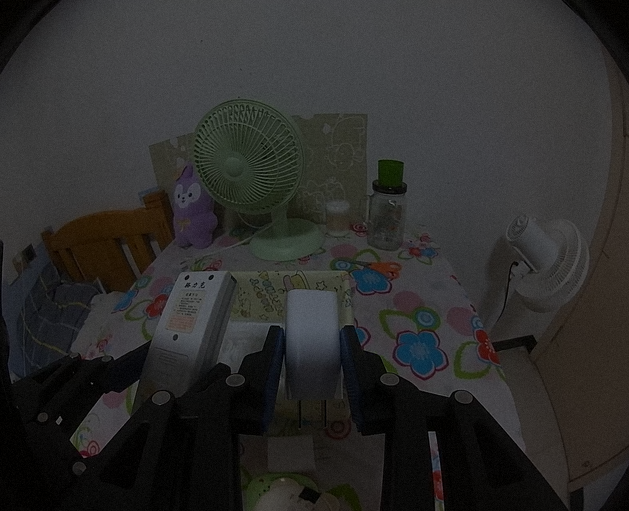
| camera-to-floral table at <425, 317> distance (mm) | 346 |
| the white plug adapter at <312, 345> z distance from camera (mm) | 110 |
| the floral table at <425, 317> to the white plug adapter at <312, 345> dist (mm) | 298 |
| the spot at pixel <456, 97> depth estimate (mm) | 441 |
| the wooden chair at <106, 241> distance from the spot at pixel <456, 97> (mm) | 1195 |
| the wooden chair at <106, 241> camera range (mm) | 673 |
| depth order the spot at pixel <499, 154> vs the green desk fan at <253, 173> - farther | spot at pixel <499, 154> |
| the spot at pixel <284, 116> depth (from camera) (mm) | 327 |
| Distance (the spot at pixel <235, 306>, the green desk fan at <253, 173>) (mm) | 206 |
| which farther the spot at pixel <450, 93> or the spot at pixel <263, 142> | spot at pixel <450, 93> |
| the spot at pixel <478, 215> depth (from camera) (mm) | 600 |
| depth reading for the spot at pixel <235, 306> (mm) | 331 |
